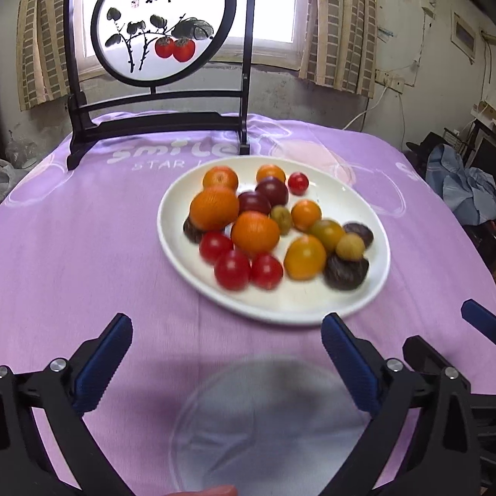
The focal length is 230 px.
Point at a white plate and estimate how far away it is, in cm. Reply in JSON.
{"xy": [336, 190], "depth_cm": 29.3}
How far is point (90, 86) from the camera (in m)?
0.758
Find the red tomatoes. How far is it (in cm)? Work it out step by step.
Location: (232, 269)
Edges: (229, 290), (234, 249)
Size in pixels = sqrt((234 - 229)**2 + (290 - 249)**2) = 41 px
Actual size ~ 3.3 cm
Depth = focal length * actual size / size in pixels = 230 * 3.3 / 41 = 18.5 cm
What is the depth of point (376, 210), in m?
0.294
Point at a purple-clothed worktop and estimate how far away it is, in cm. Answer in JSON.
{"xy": [58, 247], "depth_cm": 23.2}
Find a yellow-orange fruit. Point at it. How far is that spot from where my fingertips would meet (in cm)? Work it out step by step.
Where the fingertips would meet: pixel (225, 312), depth ~ 13.1 cm
Yellow-orange fruit: pixel (304, 256), depth ~ 19.2 cm
Ahead = object depth - fingertip depth = 19.2 - 13.1 = 6.1 cm
Right of the fingertips ~ 6.7 cm
Down from the fingertips ~ -3.1 cm
Total distance = sqrt(ahead**2 + right**2 + down**2) = sqrt(6.1**2 + 6.7**2 + (-3.1)**2) = 9.6 cm
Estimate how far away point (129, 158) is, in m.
0.363
